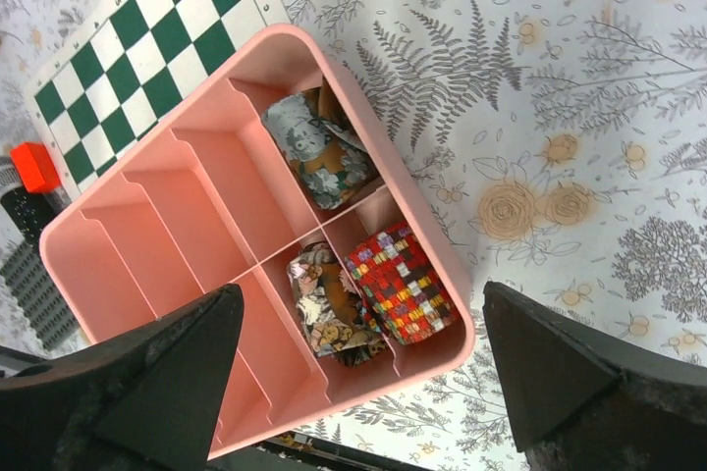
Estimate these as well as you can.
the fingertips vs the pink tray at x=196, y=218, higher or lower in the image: Lower.
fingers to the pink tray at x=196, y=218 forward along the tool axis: 0.169 m.
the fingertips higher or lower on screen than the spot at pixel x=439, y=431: Higher.
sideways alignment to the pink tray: Left by 0.145 m.
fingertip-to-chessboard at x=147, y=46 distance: 0.386 m.
